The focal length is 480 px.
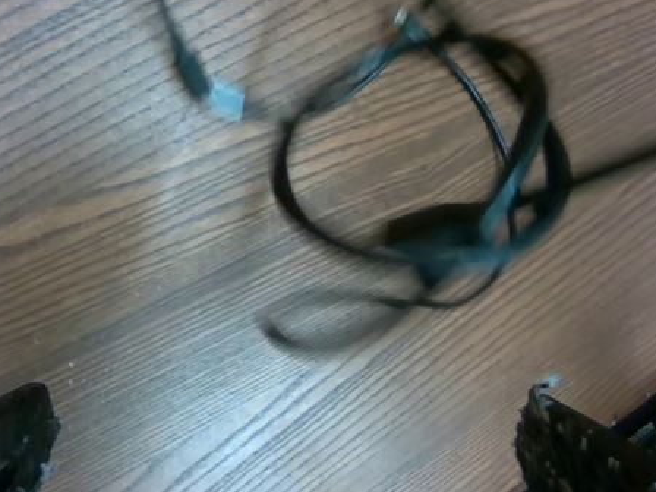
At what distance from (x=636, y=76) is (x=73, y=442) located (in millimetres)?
481

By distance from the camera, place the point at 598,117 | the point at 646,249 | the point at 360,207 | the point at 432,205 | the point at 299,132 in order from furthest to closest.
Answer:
the point at 646,249 → the point at 598,117 → the point at 432,205 → the point at 360,207 → the point at 299,132

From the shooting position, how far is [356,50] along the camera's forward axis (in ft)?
0.978

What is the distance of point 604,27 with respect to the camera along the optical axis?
372 mm

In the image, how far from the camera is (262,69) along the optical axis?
0.910ft

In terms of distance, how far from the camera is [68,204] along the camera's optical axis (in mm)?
247

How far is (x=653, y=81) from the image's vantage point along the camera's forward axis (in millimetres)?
400

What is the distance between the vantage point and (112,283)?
26.2cm

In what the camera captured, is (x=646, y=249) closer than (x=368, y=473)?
No

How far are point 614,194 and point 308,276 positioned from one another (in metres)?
0.270

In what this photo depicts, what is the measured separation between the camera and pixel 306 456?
330 mm

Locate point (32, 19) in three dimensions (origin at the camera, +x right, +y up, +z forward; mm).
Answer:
(-149, 115, 228)

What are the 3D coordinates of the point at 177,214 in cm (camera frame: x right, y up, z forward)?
(-8.7, 1.8, 27.1)

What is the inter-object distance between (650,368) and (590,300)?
111 millimetres

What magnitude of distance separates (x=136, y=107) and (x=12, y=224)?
0.091 m

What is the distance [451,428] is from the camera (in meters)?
0.376

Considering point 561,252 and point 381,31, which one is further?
point 561,252

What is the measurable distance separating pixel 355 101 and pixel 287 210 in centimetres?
8.1

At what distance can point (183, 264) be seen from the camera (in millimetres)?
276

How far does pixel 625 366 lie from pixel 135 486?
41.7cm

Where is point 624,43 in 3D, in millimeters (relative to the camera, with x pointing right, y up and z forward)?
(228, 157, 382)

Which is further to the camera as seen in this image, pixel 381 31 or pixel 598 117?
pixel 598 117

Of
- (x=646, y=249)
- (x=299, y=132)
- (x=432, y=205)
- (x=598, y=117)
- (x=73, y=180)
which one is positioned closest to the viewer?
(x=73, y=180)
